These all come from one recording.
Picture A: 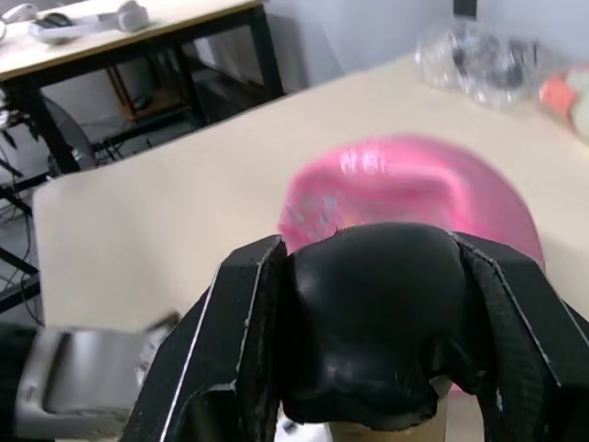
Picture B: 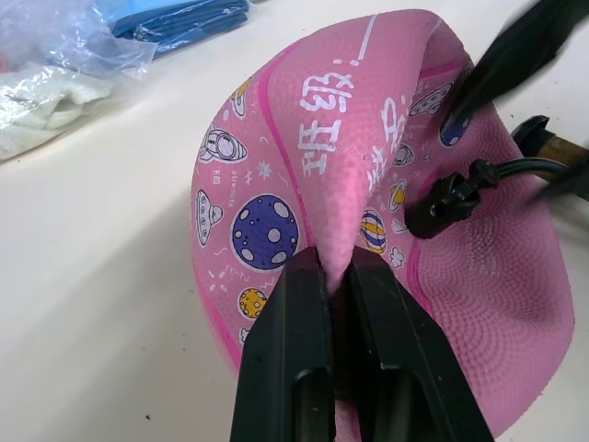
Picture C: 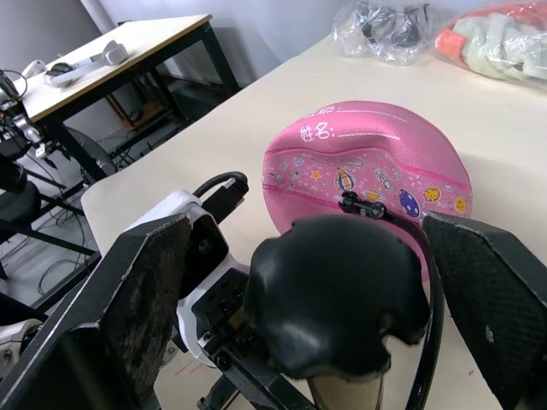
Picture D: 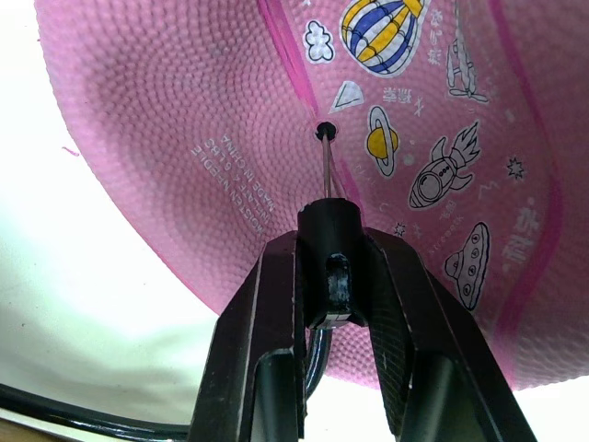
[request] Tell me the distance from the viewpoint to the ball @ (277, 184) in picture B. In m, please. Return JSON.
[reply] {"answer_m": 0.111}
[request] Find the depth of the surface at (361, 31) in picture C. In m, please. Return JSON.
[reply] {"answer_m": 0.666}
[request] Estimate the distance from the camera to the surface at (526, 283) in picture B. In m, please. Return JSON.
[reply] {"answer_m": 0.133}
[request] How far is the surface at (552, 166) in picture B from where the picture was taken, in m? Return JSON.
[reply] {"answer_m": 0.161}
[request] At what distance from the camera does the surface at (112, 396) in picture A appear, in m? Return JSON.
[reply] {"answer_m": 0.238}
